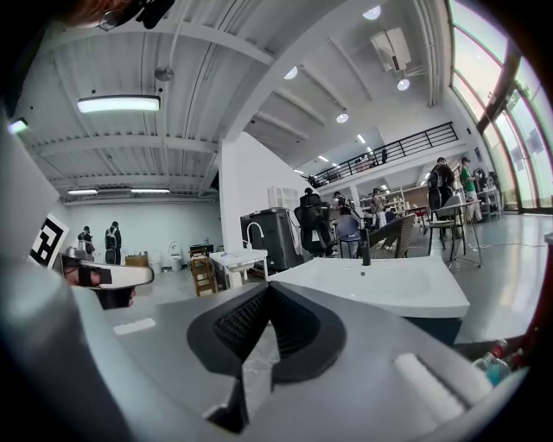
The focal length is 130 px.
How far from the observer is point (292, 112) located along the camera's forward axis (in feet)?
17.023

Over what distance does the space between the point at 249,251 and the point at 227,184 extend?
3.599ft

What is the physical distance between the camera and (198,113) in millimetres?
1555

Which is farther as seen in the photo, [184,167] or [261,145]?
[261,145]

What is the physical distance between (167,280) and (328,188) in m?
7.466

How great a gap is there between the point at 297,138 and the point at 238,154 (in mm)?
5466

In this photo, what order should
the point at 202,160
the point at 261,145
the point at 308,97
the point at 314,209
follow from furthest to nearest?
the point at 308,97 → the point at 261,145 → the point at 202,160 → the point at 314,209

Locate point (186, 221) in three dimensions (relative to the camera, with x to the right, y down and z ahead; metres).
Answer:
(-3.258, 0.128, 4.430)

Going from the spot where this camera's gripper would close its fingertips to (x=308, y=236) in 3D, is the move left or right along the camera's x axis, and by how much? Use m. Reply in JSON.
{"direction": "right", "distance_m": 0.511}

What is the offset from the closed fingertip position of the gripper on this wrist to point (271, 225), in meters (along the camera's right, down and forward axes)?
(-0.005, 0.056, 1.745)

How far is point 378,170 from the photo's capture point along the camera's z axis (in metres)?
4.473

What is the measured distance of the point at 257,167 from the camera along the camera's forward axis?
338.8 cm

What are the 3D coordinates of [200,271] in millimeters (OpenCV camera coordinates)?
(-1262, 945, 2050)

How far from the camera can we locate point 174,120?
152.9cm

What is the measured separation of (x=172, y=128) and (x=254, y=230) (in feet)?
7.531

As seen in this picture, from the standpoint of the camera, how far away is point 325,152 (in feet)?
21.669

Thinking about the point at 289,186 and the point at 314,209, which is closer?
the point at 314,209

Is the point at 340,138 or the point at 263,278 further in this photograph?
the point at 340,138

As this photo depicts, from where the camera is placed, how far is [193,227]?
4565mm

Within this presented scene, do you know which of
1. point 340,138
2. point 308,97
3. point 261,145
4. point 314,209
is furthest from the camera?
point 340,138

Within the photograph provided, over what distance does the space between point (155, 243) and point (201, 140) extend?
3938mm

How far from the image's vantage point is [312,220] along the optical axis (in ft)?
5.725

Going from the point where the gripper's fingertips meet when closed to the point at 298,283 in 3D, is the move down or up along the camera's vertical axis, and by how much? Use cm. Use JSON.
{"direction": "down", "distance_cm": 21.6}

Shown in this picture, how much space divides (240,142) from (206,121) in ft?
5.006

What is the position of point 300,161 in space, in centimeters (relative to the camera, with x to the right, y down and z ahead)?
(173.0, -356.9, 769.6)

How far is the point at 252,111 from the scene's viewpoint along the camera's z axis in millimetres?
1495

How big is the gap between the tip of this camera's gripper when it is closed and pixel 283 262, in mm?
1727
